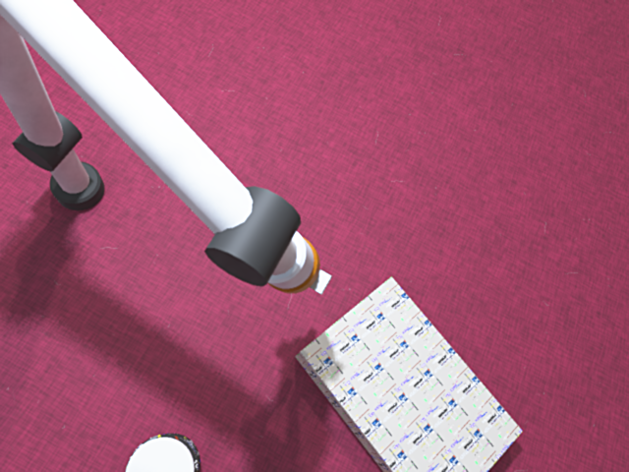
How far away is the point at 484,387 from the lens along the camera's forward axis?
70.1 cm

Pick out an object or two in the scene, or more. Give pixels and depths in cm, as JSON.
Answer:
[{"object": "box", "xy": [407, 389], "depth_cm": 68.0}]

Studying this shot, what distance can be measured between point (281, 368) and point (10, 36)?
1.752 feet

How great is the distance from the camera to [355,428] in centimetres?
67.2

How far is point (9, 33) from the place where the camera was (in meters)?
0.426

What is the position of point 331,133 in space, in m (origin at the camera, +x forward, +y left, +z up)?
(0.889, -0.033, 0.196)

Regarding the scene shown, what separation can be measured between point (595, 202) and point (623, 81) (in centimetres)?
35.8

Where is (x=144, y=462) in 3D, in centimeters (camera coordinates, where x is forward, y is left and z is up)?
(55.7, 20.3, -27.1)

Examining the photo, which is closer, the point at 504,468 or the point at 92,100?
the point at 92,100

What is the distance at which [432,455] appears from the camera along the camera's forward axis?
0.653 meters

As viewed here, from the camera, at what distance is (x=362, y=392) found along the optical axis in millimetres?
668

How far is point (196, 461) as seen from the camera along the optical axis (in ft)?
1.914

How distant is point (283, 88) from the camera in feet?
2.977

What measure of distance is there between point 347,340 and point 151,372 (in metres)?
0.291

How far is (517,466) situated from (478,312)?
24.3 cm

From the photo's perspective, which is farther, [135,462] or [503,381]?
[503,381]

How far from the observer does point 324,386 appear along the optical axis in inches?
26.65

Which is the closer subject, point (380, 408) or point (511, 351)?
point (380, 408)
